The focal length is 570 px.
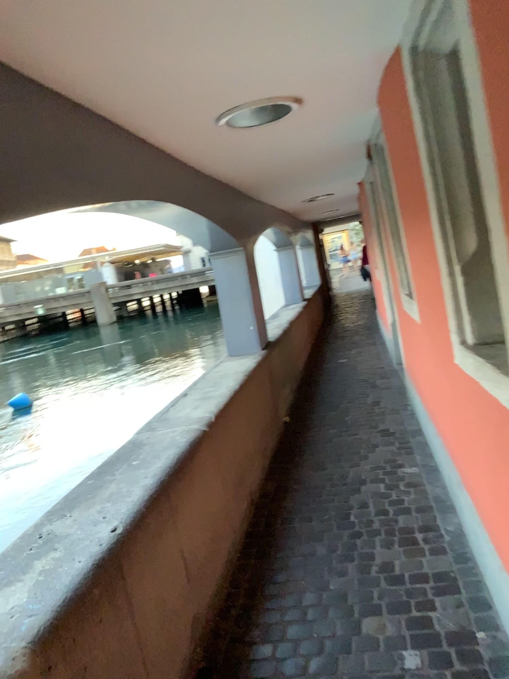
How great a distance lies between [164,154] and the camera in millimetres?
2783

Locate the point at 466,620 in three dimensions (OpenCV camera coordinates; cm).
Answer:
(76, 103, 201)

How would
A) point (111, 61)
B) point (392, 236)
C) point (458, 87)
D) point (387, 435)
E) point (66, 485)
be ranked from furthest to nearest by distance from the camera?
point (392, 236)
point (387, 435)
point (66, 485)
point (458, 87)
point (111, 61)

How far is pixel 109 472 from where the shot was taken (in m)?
2.27

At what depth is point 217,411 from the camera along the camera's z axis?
9.78ft

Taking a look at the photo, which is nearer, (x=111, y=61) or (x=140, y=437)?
(x=111, y=61)

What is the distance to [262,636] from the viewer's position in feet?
7.02

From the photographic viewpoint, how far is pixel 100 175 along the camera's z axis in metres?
2.01

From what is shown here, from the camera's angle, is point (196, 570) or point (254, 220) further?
point (254, 220)

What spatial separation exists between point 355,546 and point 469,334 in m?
1.22

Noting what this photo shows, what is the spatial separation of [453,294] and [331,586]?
4.27 feet

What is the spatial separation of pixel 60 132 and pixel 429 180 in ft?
4.06

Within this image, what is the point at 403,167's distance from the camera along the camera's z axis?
2.50 meters

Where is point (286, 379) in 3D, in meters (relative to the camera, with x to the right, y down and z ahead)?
(0.29, 0.41, 4.94)

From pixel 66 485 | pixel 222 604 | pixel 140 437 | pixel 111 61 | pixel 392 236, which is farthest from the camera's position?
pixel 392 236

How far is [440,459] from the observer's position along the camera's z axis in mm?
3299

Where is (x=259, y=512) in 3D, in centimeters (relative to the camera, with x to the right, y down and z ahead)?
(4, 100, 315)

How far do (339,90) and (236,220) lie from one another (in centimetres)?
189

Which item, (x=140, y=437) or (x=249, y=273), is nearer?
(x=140, y=437)

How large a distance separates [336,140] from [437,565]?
7.91 ft

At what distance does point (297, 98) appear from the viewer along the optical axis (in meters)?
2.40

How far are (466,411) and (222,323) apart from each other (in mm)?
2764

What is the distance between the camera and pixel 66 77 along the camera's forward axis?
1.67 m
